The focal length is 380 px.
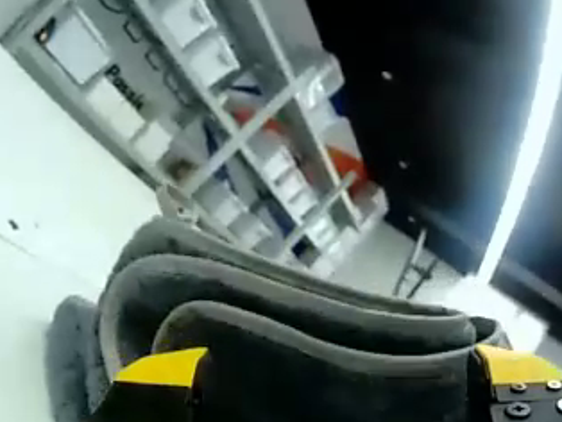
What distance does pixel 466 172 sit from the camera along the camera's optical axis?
12.040ft

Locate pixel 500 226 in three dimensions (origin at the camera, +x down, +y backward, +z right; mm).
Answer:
(189, -3505, 2273)

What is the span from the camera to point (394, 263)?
6033mm

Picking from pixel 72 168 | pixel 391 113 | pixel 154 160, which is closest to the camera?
pixel 72 168

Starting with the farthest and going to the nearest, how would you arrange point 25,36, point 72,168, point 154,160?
point 154,160, point 25,36, point 72,168

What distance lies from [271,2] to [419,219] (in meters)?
3.87

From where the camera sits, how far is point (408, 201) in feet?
17.24

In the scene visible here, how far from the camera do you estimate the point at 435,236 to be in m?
5.52

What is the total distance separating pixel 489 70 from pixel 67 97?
293.2cm

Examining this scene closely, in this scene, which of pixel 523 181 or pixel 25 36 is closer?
pixel 25 36

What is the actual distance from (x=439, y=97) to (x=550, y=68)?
1458 mm

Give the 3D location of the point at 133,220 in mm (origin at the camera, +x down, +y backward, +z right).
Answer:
(18, -573, -235)

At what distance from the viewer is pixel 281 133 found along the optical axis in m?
3.79

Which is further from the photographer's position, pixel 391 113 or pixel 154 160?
pixel 391 113

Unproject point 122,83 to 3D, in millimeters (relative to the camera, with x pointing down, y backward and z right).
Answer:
(-874, -2430, -1150)

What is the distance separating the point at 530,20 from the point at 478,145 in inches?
61.20

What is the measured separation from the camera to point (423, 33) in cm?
255.1

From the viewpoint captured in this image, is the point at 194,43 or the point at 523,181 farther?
the point at 523,181

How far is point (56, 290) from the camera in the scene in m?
0.22

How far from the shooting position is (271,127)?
3.72 meters

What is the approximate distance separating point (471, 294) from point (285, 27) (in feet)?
15.51

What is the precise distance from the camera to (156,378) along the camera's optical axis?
96 millimetres

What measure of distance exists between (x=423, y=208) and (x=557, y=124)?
291.3 centimetres
